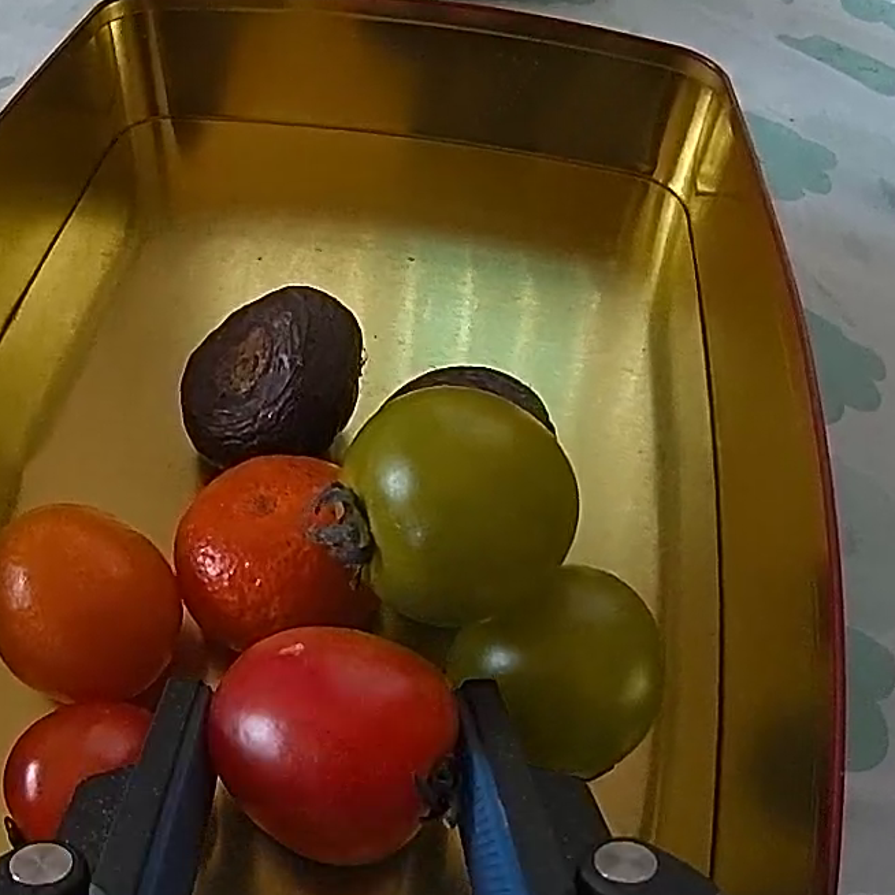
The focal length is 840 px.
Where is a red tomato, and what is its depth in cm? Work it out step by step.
Position in the image: (326, 721)
Edges: (214, 697), (426, 779)
Apparent span = √((426 − 214)² + (779 − 697)²) = 227 px
Real span ≈ 2.9 cm
Distance = focal length × real span ÷ apparent span = 840 × 2.9 ÷ 227 = 10.7 cm
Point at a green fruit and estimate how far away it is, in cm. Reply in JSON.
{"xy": [578, 660], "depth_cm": 12.2}
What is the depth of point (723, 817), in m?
0.135
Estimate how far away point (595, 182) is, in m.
0.230
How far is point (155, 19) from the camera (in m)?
0.212
